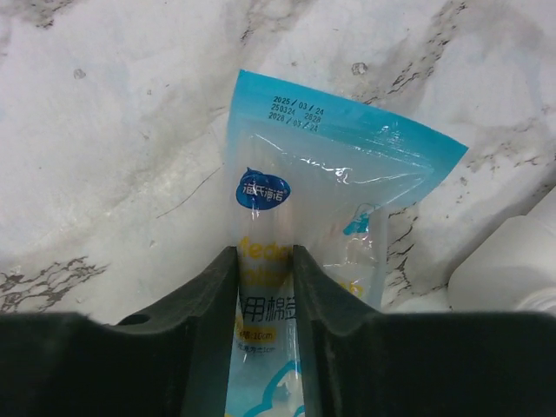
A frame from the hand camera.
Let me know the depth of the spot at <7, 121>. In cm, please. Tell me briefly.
Somewhere near 13.7 cm.
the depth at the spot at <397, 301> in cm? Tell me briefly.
About 16.5 cm from the camera.
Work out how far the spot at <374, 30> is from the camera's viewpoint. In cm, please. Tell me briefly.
14.2 cm.
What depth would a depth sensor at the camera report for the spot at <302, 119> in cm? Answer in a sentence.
The camera is 12.9 cm from the spot at <302, 119>.
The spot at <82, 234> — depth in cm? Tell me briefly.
About 14.7 cm.
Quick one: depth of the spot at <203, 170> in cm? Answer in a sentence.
The depth is 14.6 cm.
